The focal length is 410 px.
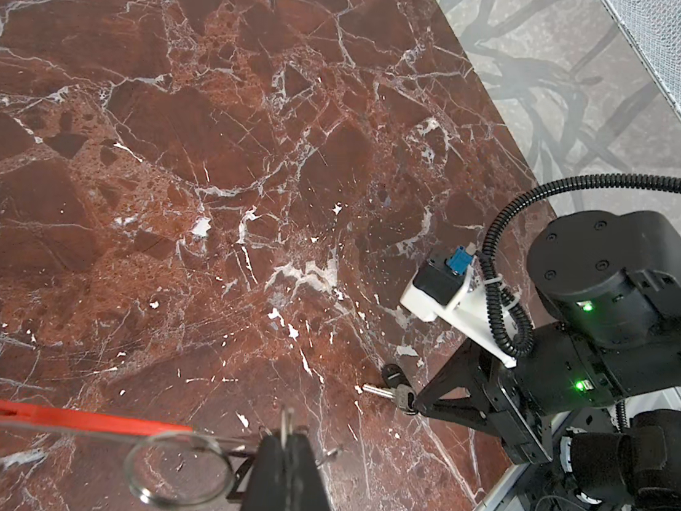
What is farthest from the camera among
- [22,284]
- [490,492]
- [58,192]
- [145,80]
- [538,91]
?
[538,91]

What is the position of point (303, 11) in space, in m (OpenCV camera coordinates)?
(-0.050, -0.305, 0.531)

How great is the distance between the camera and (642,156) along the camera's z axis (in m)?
0.666

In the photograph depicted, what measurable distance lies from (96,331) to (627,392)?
369 millimetres

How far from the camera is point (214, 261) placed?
1.190 ft

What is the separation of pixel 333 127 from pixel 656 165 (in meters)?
0.490

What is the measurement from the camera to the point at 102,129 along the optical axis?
33.8 centimetres

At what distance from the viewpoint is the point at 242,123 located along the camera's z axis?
1.387 ft

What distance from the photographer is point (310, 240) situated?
0.428 metres

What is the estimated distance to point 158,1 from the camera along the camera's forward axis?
1.338 feet

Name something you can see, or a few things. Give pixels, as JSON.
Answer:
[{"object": "keyring", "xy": [132, 477]}]

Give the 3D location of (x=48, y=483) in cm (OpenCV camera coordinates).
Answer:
(-19.1, 13.8, 25.7)

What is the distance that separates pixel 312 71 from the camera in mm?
505

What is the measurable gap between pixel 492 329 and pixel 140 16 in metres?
0.427

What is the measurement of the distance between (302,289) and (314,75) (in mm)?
260

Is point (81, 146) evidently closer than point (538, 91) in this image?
Yes

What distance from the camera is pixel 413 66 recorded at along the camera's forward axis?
62.7cm

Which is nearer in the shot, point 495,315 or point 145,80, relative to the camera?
point 495,315
